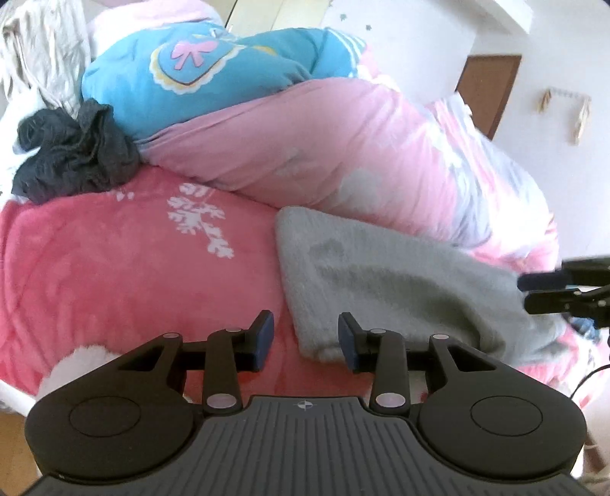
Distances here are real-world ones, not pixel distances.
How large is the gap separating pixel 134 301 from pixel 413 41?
3004mm

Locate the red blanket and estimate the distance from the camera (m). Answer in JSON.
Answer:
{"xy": [114, 260], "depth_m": 0.194}

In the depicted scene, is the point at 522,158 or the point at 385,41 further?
the point at 385,41

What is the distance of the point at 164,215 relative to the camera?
0.279 metres

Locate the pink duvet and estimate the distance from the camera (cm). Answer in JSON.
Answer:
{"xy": [324, 145], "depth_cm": 36.5}

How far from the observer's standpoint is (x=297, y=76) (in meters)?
0.326

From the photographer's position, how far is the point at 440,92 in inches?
93.33

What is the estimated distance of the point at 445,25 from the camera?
192.4 centimetres

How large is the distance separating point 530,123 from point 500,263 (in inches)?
65.03

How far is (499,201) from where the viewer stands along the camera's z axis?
0.590m

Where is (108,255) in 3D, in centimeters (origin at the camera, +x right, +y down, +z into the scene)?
(-16.2, 0.3, 19.4)

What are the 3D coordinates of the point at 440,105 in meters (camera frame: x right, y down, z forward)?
(0.423, -0.457, 0.738)

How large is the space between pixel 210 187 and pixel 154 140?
112 mm

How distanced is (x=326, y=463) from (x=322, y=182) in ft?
1.213

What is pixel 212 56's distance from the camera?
0.272 m

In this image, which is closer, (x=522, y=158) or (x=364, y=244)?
(x=364, y=244)

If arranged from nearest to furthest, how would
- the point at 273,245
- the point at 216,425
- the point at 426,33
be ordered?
1. the point at 216,425
2. the point at 273,245
3. the point at 426,33

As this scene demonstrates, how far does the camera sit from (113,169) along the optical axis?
26.7cm

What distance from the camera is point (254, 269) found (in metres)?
0.260
